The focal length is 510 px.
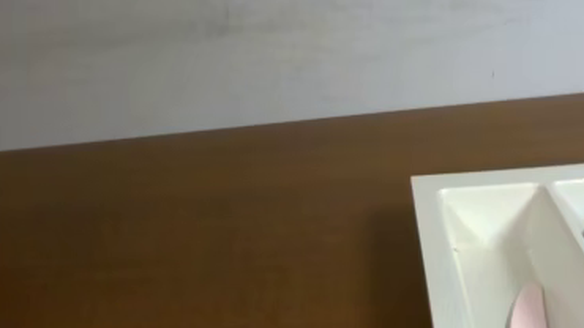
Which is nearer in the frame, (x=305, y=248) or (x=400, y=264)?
(x=400, y=264)

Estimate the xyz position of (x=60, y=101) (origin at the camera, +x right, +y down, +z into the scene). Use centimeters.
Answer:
(-28.1, -7.6, 65.3)

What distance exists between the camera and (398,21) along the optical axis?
1.864 ft

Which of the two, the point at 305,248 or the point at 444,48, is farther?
the point at 444,48

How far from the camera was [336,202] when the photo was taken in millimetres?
459

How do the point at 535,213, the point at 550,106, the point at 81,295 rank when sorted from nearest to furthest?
1. the point at 535,213
2. the point at 81,295
3. the point at 550,106

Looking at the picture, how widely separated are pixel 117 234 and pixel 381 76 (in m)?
0.334

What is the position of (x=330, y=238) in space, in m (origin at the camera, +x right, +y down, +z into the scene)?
(0.032, 0.061, 0.412)

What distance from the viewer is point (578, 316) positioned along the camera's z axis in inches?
10.54

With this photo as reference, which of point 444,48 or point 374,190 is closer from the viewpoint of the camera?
point 374,190

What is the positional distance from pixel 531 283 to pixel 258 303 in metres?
0.185

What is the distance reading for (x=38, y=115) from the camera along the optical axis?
2.181 feet

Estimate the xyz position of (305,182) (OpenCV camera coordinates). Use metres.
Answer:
(0.014, 0.018, 0.500)

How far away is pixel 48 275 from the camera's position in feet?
1.419

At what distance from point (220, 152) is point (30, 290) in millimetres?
242

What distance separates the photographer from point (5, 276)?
1.446 feet

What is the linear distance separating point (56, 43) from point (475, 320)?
1.808 ft

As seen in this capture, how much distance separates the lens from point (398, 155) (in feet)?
1.690

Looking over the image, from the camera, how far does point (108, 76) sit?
0.632 m

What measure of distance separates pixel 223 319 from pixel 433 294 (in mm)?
152

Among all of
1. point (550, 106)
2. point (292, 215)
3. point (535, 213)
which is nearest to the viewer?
point (535, 213)

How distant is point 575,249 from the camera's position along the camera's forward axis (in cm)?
28.6

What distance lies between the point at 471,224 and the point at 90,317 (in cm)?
28.4
